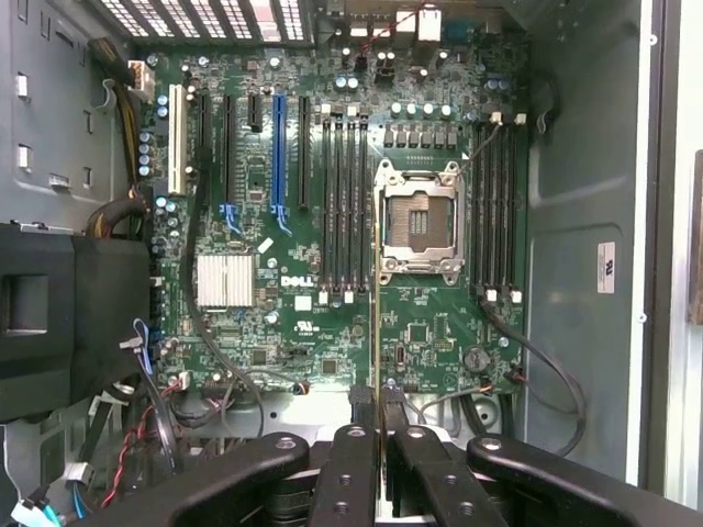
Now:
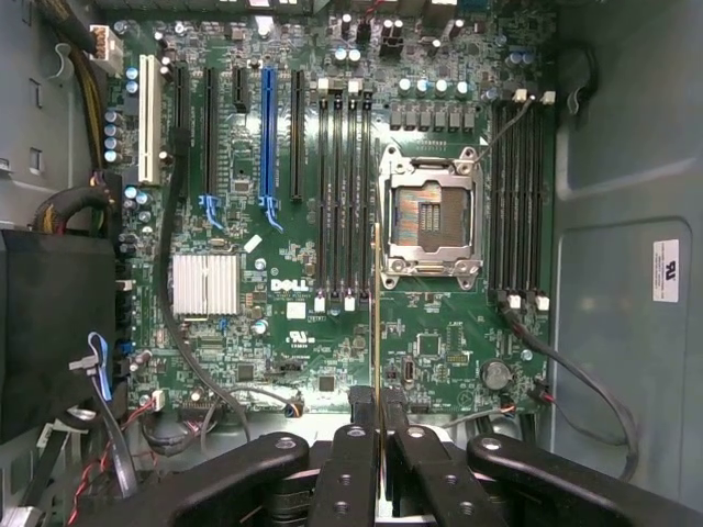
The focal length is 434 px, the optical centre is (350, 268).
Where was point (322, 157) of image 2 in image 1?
[325, 171]
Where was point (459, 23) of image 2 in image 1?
[443, 55]
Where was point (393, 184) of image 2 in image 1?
[387, 194]
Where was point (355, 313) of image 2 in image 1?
[354, 305]
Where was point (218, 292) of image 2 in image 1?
[235, 287]
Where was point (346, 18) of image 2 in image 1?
[346, 51]
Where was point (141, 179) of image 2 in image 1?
[170, 190]
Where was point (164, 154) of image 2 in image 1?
[189, 168]
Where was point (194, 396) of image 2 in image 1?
[216, 377]
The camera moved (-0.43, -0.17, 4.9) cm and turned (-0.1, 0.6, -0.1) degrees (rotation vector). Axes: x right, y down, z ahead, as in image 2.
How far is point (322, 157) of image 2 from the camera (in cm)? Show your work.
In image 1: (325, 171)
Lens distortion: small
Without the rotation = (325, 171) rotated by (0.1, -0.6, 0.1) degrees = (321, 170)
Disparity in y = 170 - 157 = 13 px
Pixels from centre = 170 - 268 = -98 px
Depth = (focal length × move down - pixels from centre × move ahead) / disparity = (434 × (-0.17) - (-98) × 4.9) / 13 = (-73.78 - (-480.2)) / 13 = 406.42 / 13 = 31.3 cm
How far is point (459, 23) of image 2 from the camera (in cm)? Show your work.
In image 1: (443, 55)
Lens distortion: small
Without the rotation = (443, 55) rotated by (0.1, -0.6, 0.1) degrees = (439, 55)
Disparity in y = 55 - 23 = 32 px
Pixels from centre = 55 - 268 = -213 px
Depth = (focal length × move down - pixels from centre × move ahead) / disparity = (434 × (-0.17) - (-213) × 4.9) / 32 = (-73.78 - (-1043.7)) / 32 = 969.92 / 32 = 30.3 cm
